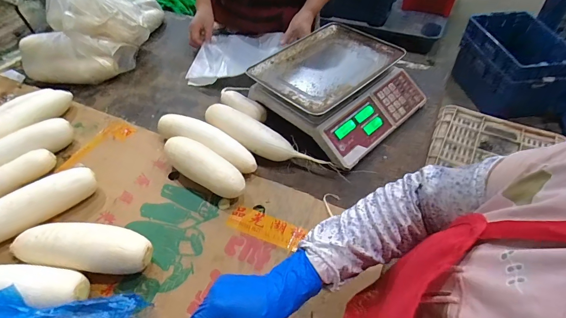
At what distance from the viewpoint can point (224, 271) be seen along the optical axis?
0.560m

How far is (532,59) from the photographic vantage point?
226.2cm

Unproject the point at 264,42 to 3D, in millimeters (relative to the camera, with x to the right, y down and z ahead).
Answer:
(-55, -356, 1014)

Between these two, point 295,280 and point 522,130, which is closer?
point 295,280

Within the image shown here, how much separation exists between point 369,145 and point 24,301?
0.642 meters

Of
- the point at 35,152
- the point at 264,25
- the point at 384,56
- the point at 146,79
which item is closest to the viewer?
the point at 35,152

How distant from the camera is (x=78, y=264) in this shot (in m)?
0.516

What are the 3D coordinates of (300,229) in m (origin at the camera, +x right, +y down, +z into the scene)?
(0.032, 0.128, 0.601)

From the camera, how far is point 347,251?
0.380m

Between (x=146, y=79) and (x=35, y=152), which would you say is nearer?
(x=35, y=152)

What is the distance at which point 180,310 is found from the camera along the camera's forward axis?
51.4cm

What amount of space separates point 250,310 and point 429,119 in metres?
0.658

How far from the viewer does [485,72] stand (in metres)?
1.837

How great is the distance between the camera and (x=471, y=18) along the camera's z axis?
1969 mm

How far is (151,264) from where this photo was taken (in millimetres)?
559

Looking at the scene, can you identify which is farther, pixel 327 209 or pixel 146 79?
pixel 146 79

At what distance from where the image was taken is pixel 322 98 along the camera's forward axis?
0.711m

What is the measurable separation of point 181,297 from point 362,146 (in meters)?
0.447

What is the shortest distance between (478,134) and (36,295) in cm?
122.2

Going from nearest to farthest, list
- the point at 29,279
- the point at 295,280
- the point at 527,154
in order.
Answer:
1. the point at 527,154
2. the point at 295,280
3. the point at 29,279

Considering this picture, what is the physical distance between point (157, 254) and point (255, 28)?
77.0 cm

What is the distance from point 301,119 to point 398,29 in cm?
195.6

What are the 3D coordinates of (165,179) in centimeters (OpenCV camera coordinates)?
(-24.1, 4.3, 68.0)
